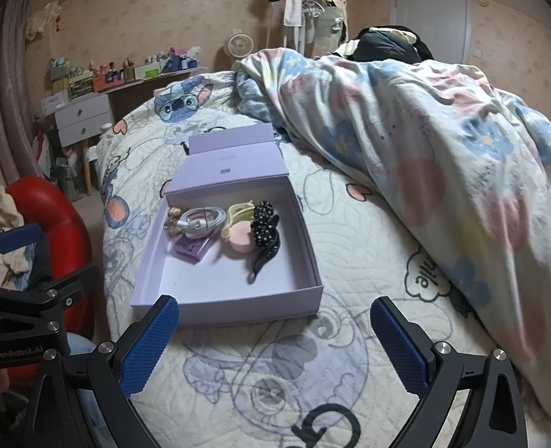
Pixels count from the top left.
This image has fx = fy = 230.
Which is farther from the spot the photo was taken from, the surface at x=287, y=196 or the bunched floral duvet @ x=431, y=140?
The surface at x=287, y=196.

Between the surface at x=343, y=60 and the purple card case @ x=192, y=249, which is nearer the lens?
The purple card case @ x=192, y=249.

Report the point-to-point distance between the purple card case @ x=192, y=249 and the lilac box @ x=264, y=303.
Approximately 15.4 centimeters.

